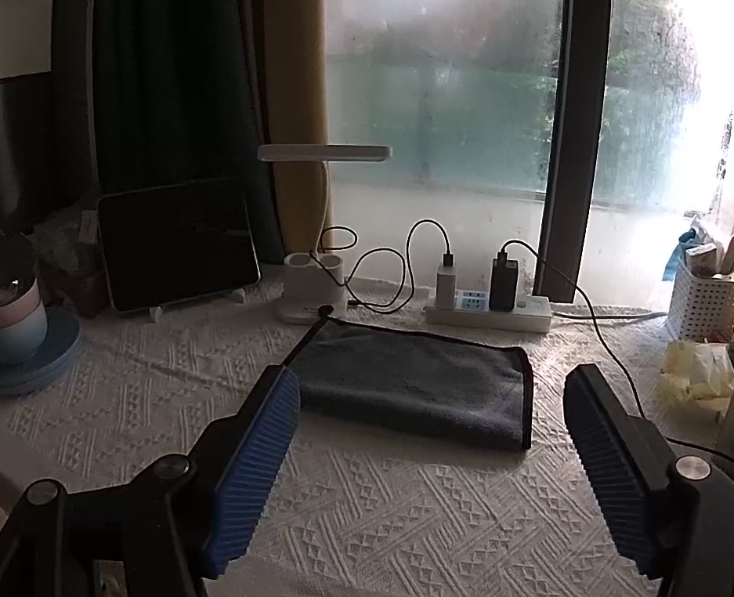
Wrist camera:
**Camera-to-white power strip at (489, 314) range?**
Approximately 684 millimeters.

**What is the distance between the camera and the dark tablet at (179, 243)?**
Approximately 710 millimeters.

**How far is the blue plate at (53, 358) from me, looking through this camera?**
Approximately 513 millimeters.

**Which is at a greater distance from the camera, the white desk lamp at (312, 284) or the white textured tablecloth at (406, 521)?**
The white desk lamp.

